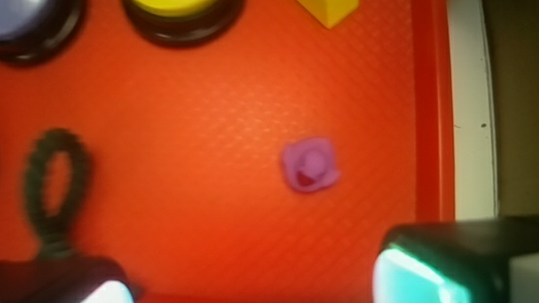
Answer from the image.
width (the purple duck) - 4.0 centimetres
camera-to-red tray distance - 25.2 centimetres
